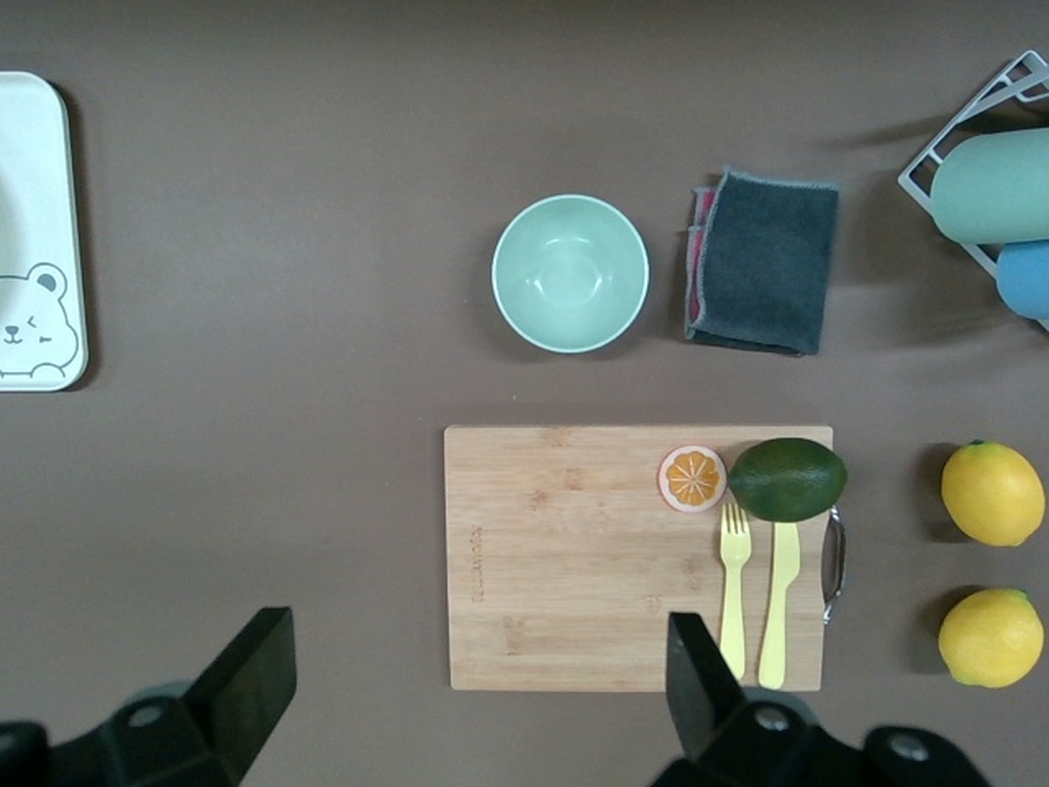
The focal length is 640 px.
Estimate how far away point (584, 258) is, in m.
0.520
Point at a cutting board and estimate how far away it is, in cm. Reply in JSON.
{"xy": [574, 561], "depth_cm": 54.9}
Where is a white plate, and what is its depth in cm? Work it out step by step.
Location: (41, 291)
Edges: (43, 81), (43, 391)
Apparent span = 391 - 81 = 310 px
Actual span: about 26.3 cm
Depth = focal length * actual span / apparent span = 640 * 26.3 / 310 = 54.3 cm
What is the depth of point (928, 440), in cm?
54.1
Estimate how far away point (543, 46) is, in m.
0.521
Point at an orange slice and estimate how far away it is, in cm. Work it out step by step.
Location: (694, 476)
Edges: (691, 446), (691, 512)
Apparent span = 512 - 446 = 66 px
Actual span: about 5.6 cm
Depth = focal length * actual span / apparent span = 640 * 5.6 / 66 = 54.3 cm
